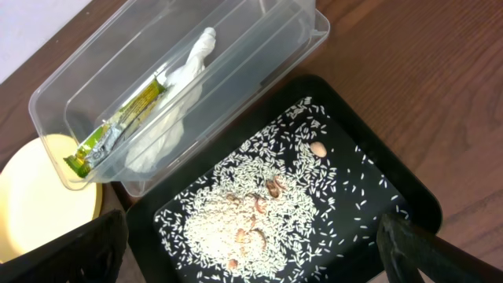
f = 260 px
The gripper's remaining advance to be level with the shallow glossy black rectangular tray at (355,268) is 100 millimeters.
The gap between the jaw tips and the yellow plate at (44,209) is about 395 millimeters.
In the plane normal to the approach direction, the tool must move to align with the shallow glossy black rectangular tray by 102 millimeters right and 143 millimeters down.
